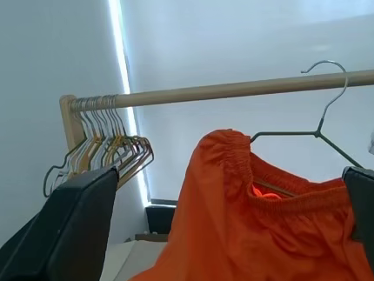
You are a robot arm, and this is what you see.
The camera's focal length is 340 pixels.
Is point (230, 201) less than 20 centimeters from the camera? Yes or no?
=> No
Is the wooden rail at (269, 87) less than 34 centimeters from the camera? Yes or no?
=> No
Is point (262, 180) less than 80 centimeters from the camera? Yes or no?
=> Yes
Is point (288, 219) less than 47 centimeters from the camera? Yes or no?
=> Yes
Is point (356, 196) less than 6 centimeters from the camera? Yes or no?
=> No
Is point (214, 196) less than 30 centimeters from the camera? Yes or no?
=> No
